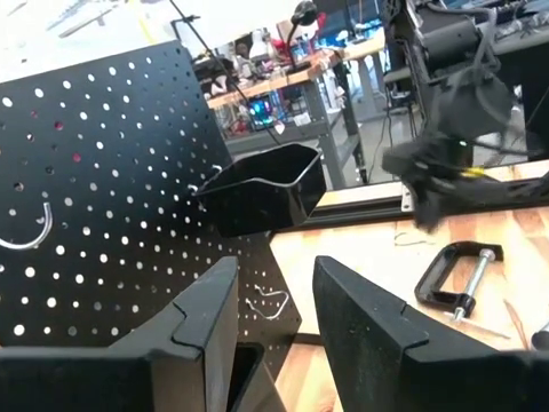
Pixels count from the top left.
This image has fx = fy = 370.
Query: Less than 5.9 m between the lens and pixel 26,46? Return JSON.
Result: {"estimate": true}
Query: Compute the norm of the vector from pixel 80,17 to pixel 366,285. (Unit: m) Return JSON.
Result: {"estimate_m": 4.605}
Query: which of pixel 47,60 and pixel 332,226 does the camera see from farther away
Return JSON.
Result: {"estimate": "pixel 47,60"}
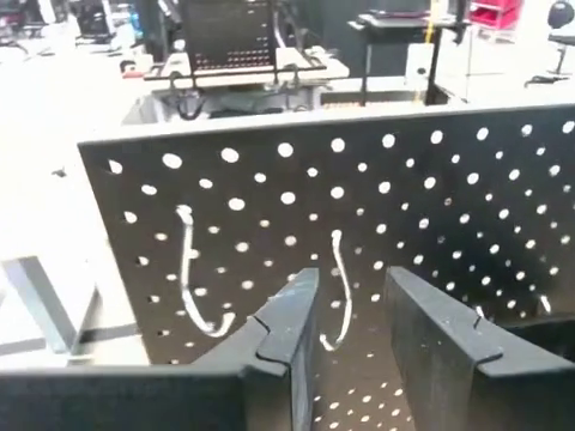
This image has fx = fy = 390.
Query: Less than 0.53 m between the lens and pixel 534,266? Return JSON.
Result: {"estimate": true}
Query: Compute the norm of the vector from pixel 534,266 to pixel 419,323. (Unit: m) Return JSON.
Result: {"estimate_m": 0.213}
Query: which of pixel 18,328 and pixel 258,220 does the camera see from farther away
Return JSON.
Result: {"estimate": "pixel 18,328"}
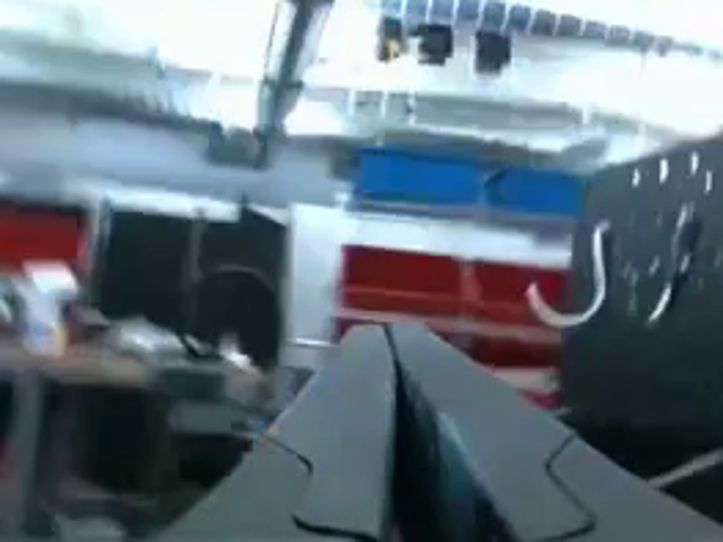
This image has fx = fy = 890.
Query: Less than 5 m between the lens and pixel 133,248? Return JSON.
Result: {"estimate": true}
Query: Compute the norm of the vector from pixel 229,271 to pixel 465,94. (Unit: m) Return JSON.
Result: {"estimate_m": 1.599}
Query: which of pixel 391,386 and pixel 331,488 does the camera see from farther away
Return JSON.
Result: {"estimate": "pixel 391,386"}
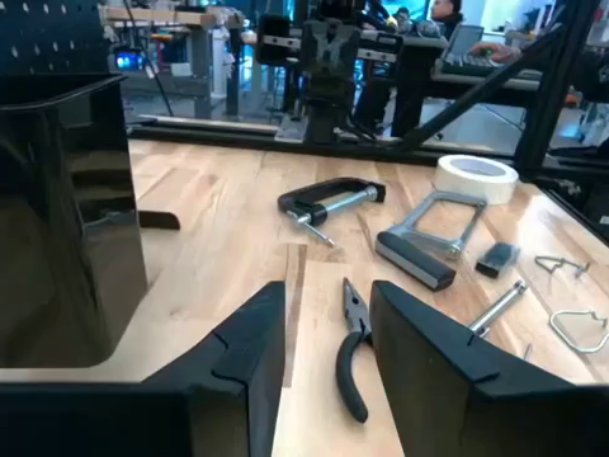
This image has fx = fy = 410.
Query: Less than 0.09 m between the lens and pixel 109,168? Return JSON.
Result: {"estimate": false}
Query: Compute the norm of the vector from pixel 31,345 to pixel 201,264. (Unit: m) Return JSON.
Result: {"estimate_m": 0.199}
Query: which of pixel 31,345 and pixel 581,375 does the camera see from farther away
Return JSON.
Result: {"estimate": "pixel 581,375"}
